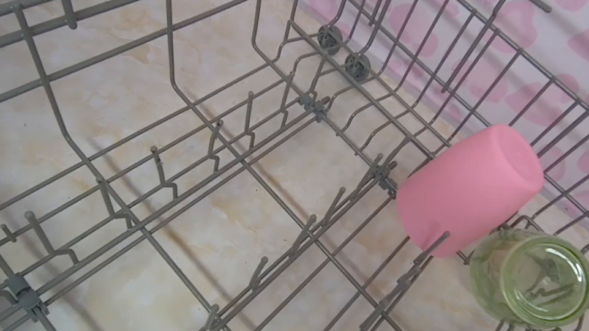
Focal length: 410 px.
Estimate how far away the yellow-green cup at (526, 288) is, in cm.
29.9
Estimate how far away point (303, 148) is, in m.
0.460
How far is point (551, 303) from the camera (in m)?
0.306
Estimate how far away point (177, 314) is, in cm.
34.7
